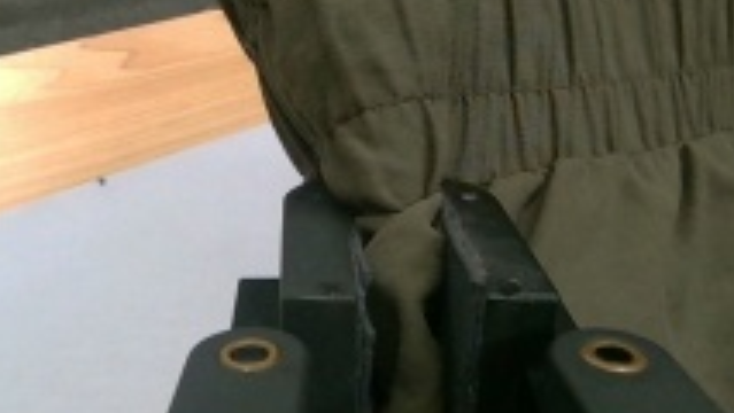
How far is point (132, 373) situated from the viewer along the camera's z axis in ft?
0.74

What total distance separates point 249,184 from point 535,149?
0.571ft

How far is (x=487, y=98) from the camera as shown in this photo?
0.423ft

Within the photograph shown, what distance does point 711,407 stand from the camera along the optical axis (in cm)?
6.6

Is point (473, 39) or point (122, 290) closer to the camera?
point (473, 39)

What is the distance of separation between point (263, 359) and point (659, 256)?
0.10 m

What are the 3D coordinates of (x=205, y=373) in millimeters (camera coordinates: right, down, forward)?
(-15, 16, 68)

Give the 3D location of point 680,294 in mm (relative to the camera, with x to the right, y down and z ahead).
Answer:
(60, 17, 148)

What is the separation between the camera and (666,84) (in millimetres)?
167

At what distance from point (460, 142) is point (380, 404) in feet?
0.15

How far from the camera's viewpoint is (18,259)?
0.24m

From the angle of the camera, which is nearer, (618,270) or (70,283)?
(618,270)

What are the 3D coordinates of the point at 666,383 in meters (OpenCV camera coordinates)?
(0.027, 0.016, 0.069)

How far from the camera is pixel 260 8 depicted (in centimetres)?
11.4

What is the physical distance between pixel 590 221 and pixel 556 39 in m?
0.03

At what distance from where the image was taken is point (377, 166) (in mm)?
103

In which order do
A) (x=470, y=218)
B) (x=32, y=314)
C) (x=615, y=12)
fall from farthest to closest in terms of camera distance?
1. (x=32, y=314)
2. (x=615, y=12)
3. (x=470, y=218)

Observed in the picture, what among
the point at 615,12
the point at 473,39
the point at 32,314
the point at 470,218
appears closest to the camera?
the point at 470,218

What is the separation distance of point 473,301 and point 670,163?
0.10m

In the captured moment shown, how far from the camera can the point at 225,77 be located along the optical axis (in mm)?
368

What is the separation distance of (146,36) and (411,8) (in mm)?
296

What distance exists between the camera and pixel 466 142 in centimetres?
12.4

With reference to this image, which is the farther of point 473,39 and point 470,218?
point 473,39
